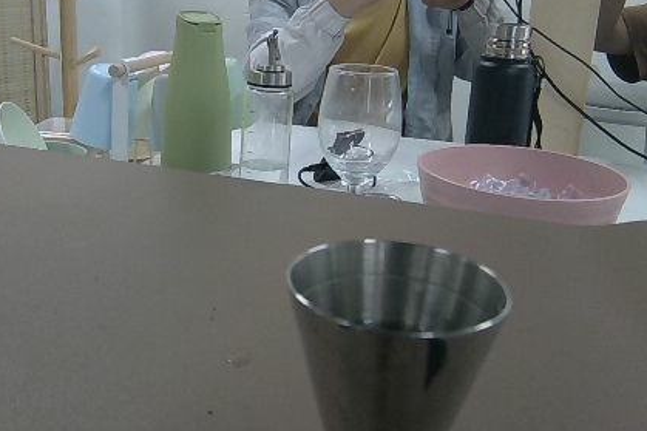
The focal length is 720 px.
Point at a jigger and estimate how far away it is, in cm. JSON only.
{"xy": [397, 373], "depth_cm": 13.6}
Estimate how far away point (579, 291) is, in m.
0.424
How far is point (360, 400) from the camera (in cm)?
14.3
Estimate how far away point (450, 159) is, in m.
0.774
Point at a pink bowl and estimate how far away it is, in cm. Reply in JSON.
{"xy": [522, 179], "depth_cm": 77.6}
